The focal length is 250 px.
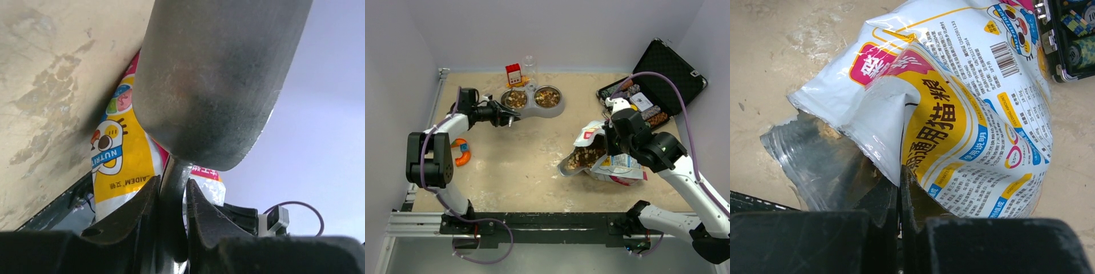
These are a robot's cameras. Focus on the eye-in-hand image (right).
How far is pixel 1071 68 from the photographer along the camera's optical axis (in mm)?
341

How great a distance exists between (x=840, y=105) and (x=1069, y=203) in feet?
1.273

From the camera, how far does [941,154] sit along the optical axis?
0.541 feet

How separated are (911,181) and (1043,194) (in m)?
0.354

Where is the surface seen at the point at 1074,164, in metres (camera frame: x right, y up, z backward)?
(0.251, -0.042, -0.391)

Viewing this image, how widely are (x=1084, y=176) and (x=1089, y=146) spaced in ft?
0.159

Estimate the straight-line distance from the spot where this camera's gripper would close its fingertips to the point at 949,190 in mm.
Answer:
53

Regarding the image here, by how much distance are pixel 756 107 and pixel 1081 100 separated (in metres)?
0.503

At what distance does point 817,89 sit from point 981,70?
0.438 ft

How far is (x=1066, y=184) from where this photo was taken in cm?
39.4

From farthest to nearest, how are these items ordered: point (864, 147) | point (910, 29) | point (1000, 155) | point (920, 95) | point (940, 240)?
point (910, 29) → point (1000, 155) → point (920, 95) → point (864, 147) → point (940, 240)

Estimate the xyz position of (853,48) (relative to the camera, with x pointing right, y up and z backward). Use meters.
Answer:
(-0.048, 0.071, -0.197)

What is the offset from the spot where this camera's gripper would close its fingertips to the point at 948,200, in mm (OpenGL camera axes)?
(36, -20, -40)

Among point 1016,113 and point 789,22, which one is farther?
point 789,22

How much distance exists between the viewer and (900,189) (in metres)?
0.107

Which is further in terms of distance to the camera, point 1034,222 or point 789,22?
point 789,22

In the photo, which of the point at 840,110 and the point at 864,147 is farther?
the point at 840,110

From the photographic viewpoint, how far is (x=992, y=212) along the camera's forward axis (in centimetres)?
19.8

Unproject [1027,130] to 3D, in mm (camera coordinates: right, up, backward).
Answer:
(98, 5, -215)

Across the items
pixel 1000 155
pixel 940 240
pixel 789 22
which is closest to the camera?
pixel 940 240

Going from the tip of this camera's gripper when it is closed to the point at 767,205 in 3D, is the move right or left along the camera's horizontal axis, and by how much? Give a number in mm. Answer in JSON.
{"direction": "left", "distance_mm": 231}

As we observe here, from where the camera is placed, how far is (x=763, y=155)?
1.279ft

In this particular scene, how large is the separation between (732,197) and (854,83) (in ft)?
1.157

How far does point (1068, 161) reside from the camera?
15.39 inches

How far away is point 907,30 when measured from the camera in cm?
20.1

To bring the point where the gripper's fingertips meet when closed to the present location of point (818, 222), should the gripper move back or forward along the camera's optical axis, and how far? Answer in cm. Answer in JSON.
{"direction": "back", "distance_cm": 11.5}

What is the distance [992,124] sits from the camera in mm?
179
